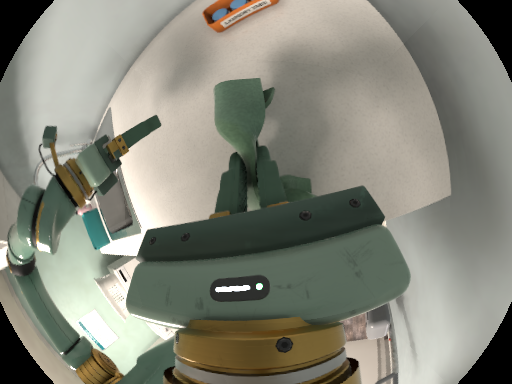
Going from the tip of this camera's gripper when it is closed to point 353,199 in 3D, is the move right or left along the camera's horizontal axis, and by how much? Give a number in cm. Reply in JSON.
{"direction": "right", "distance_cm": 4.3}

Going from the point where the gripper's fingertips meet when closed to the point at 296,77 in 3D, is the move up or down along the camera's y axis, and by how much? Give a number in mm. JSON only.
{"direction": "up", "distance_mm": 138}

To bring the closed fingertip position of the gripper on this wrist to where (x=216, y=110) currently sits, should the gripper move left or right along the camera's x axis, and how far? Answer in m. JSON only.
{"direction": "left", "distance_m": 0.030}

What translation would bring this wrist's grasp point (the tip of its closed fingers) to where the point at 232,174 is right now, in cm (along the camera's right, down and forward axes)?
(-1.2, 1.8, -3.3)

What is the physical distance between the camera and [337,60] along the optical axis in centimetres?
17.1

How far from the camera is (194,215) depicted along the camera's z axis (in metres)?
0.341

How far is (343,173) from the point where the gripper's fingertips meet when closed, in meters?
0.144

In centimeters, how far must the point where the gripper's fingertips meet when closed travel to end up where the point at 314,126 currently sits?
12.4

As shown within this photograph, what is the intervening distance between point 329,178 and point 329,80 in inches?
5.69

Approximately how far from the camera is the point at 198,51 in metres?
0.241

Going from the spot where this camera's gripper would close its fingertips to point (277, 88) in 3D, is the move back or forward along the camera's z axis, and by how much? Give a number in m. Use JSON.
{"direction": "forward", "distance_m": 0.067}

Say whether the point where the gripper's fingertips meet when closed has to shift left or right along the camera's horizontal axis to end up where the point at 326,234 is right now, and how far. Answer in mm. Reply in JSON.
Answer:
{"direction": "right", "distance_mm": 28}

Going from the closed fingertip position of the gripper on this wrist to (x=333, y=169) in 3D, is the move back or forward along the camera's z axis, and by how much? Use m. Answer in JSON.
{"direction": "forward", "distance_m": 0.069}

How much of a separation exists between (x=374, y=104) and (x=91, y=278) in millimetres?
2731

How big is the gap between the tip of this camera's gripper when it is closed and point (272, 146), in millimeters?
106

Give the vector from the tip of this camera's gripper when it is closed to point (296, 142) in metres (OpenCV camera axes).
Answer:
(0.063, -0.041, 0.080)

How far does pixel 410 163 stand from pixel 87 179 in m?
0.438

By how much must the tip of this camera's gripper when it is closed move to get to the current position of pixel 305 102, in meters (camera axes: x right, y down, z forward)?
(0.075, -0.097, 0.059)

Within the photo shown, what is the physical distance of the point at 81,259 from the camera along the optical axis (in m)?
1.137

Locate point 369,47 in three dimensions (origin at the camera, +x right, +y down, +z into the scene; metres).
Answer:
(0.171, -0.217, 0.142)
